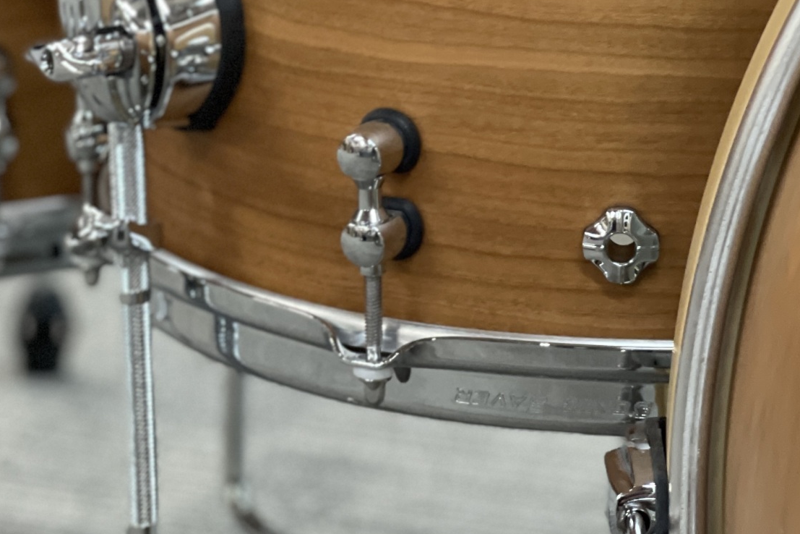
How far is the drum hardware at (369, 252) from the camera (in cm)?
92.8
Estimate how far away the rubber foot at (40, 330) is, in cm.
173.0
